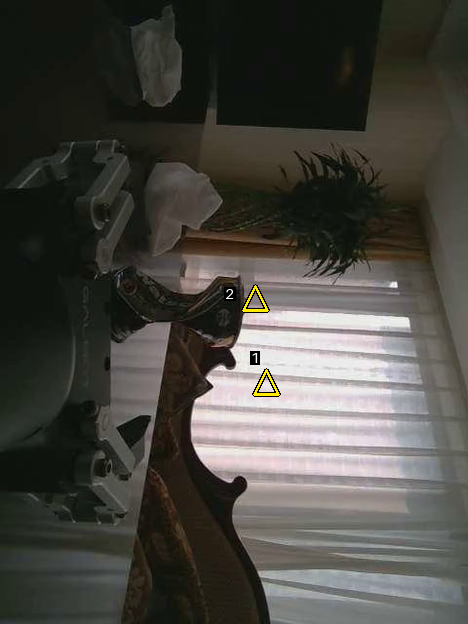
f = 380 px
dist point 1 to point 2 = 0.63 m
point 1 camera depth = 2.41 m
